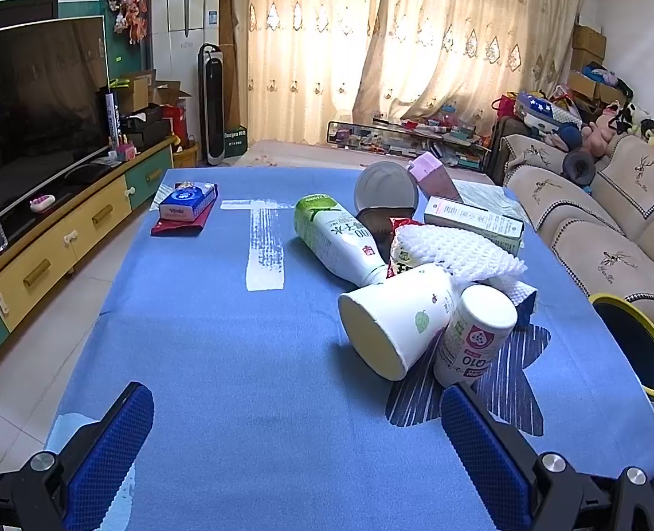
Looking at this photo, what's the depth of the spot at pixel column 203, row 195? ~0.5 metres
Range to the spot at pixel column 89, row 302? ~1.3 metres
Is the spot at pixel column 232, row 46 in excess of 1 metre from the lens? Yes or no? yes
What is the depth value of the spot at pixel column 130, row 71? ~2.0 metres
